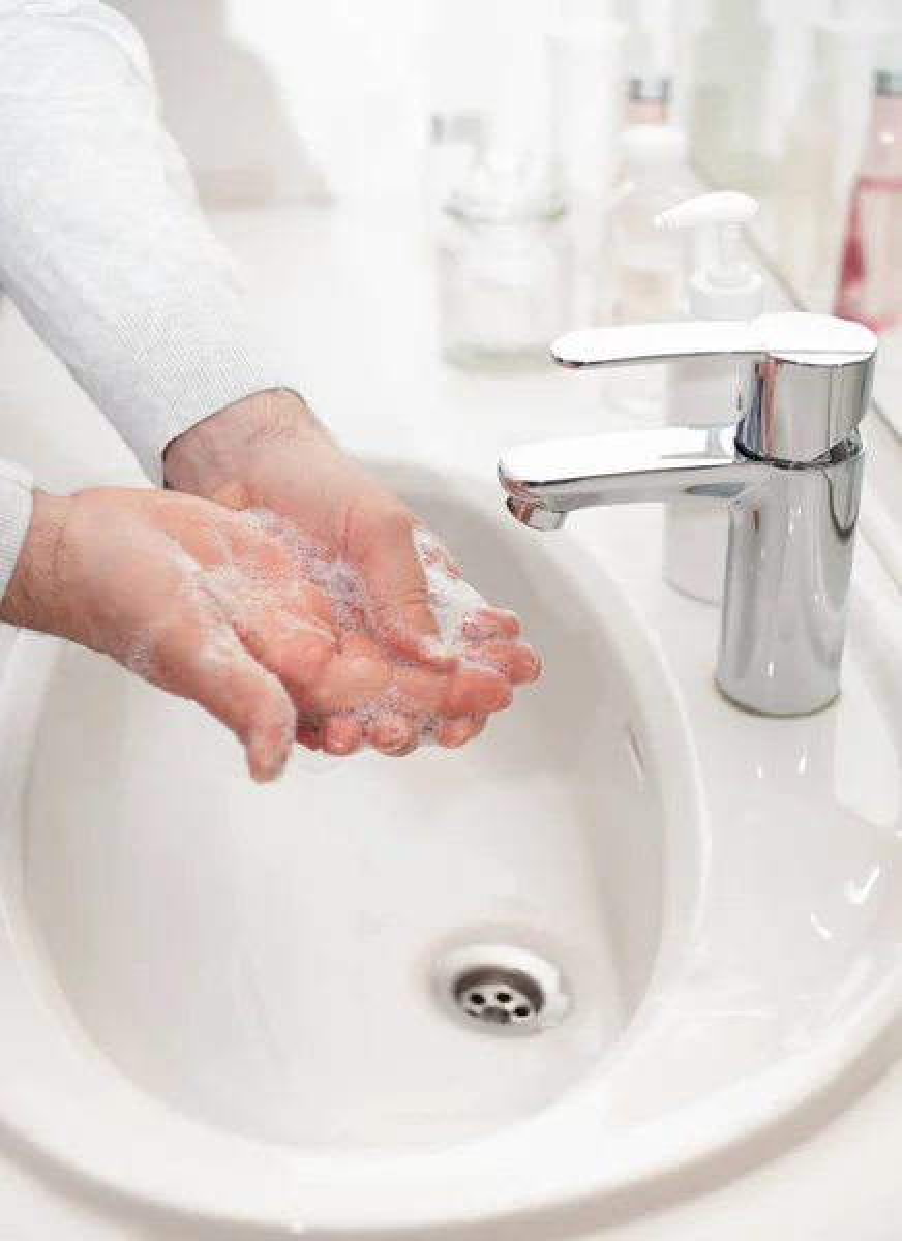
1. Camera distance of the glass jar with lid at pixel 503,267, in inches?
Around 51.1 in
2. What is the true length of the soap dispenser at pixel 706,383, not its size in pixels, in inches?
Around 7.0 in
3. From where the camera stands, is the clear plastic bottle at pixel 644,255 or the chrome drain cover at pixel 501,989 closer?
The chrome drain cover
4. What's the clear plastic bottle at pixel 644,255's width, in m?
Around 0.046 m
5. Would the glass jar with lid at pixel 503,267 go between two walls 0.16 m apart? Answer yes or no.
Yes
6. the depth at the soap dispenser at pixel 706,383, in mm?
Around 970 mm
